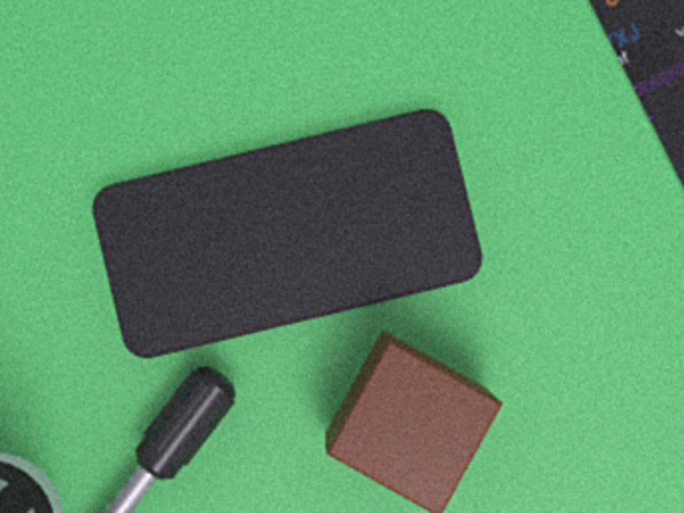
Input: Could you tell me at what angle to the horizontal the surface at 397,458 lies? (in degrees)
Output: around 0°
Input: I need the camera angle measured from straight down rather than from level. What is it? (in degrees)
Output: around 2°
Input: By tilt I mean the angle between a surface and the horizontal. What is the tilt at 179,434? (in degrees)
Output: around 7°
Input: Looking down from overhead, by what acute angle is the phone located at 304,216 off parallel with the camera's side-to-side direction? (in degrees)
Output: around 14°
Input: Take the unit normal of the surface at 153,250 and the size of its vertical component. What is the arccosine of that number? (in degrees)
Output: around 0°
